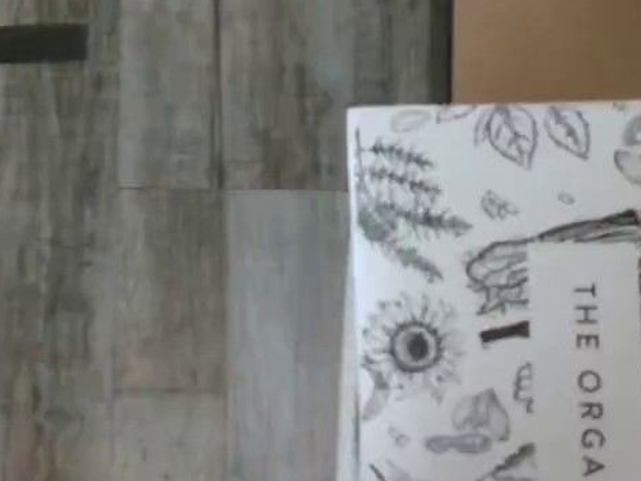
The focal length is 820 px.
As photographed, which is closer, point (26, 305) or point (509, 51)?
point (509, 51)

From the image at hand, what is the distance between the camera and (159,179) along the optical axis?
1.299 ft

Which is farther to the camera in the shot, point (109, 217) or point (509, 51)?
point (109, 217)

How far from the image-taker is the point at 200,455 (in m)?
0.389

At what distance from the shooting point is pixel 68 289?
0.394m

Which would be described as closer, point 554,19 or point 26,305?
point 554,19

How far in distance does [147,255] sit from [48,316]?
0.181ft

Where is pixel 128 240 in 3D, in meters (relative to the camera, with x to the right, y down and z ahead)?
(-0.092, 0.000, 0.395)

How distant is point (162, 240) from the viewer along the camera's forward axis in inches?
15.52

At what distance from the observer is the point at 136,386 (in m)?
0.391

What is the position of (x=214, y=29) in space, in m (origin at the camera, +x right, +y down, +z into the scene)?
(-0.052, -0.103, 0.400)

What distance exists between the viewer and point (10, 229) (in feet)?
1.302

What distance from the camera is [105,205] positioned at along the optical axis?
1.298 ft

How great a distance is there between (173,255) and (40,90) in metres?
0.104

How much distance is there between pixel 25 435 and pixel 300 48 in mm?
226

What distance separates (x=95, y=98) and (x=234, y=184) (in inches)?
3.14

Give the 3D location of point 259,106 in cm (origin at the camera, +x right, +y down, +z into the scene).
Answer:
(-3.0, -6.5, 39.7)

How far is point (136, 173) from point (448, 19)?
6.63 inches

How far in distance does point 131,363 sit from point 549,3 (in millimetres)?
245

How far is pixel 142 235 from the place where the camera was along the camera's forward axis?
1.295ft

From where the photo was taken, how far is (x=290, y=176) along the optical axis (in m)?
0.395
